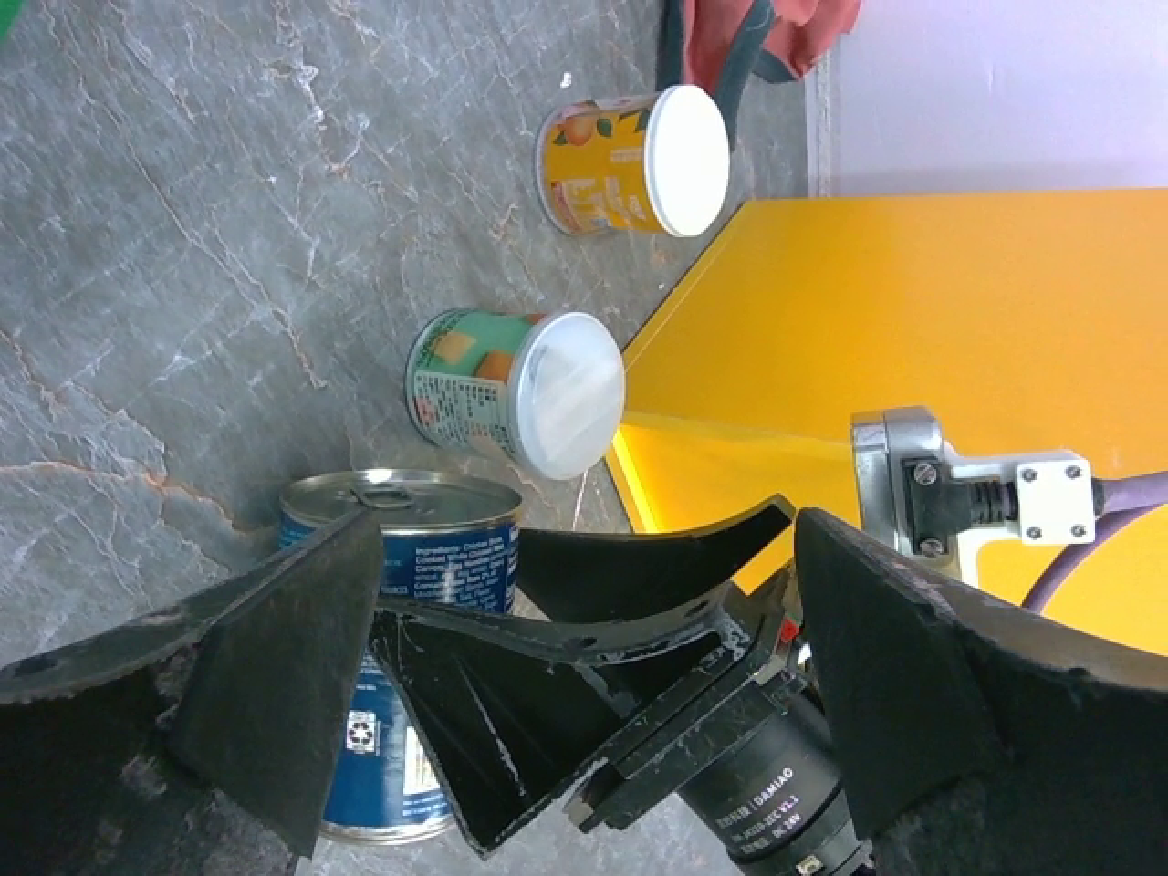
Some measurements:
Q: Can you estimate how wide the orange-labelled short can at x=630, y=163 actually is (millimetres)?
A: 58
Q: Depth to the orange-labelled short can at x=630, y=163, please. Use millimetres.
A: 316
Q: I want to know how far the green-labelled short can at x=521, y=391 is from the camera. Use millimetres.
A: 264
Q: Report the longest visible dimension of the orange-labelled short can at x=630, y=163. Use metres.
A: 0.095
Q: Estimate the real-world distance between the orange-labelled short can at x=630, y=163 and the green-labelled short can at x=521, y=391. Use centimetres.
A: 12.4
